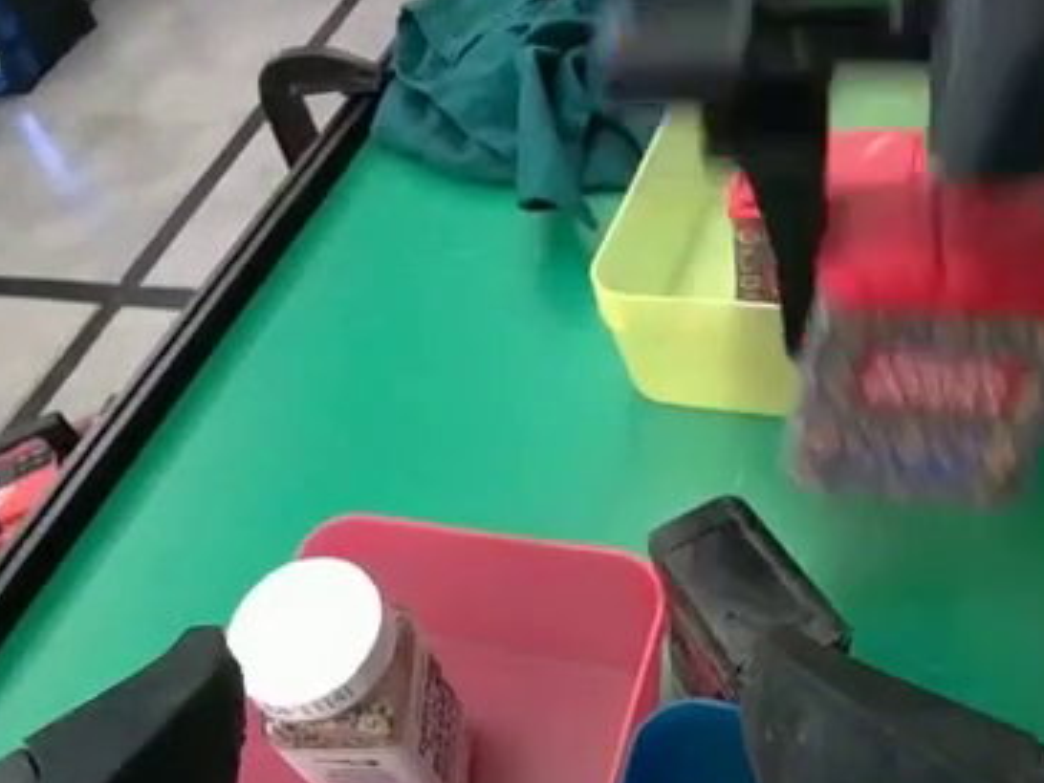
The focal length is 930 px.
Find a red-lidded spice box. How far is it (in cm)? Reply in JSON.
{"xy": [947, 331], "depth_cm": 22.7}
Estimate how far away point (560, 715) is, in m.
0.327
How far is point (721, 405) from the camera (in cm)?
38.6
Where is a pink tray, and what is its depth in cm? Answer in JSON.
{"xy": [583, 609], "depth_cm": 30.9}
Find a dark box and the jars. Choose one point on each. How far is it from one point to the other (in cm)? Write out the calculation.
Dark box: pixel (715, 586), depth ≈ 25.1 cm
Jars: pixel (337, 686), depth ≈ 23.8 cm
Gap in the image plane ≈ 10.4 cm
Depth gap = 25.1 - 23.8 = 1.3 cm
Total distance = √(gap in the image plane² + depth gap²) = √(10.4² + 1.3²) = 10.5 cm
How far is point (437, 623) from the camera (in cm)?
35.1
